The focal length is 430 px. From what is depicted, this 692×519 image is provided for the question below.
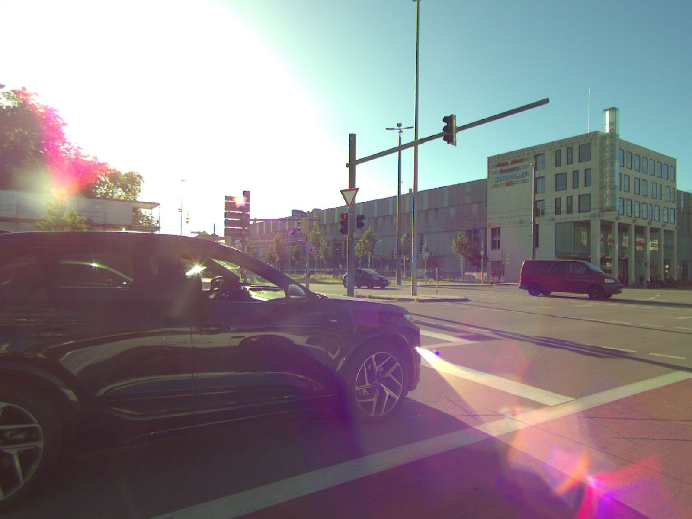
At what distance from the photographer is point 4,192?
128 ft

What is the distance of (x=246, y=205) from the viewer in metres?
33.0

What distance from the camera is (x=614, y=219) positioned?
64746 millimetres

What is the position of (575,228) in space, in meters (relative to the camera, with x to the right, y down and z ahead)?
(34.05, -4.48, 64.88)

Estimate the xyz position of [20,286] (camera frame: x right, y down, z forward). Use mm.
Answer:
(-2005, 157, 2543)

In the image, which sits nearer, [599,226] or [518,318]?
[518,318]

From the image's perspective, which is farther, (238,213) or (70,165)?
(70,165)

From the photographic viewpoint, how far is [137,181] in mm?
62932

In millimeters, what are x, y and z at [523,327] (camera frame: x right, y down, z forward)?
(4096, 1500, 9988)

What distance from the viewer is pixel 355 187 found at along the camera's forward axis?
53.2ft

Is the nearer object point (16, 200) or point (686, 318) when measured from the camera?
point (686, 318)

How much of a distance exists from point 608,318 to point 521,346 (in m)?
5.87

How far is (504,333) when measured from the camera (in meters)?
8.99

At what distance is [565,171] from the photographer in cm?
6458

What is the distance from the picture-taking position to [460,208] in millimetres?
79327

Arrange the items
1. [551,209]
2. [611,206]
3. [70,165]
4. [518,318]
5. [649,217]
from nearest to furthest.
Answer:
[518,318] → [70,165] → [611,206] → [551,209] → [649,217]

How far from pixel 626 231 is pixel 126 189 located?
78.2 metres

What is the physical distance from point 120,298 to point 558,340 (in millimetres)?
8049

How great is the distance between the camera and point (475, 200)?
77006mm

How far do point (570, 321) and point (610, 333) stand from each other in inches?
79.0

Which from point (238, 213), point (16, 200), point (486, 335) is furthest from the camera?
point (16, 200)

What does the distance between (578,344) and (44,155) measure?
54.9 m

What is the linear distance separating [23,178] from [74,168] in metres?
6.73
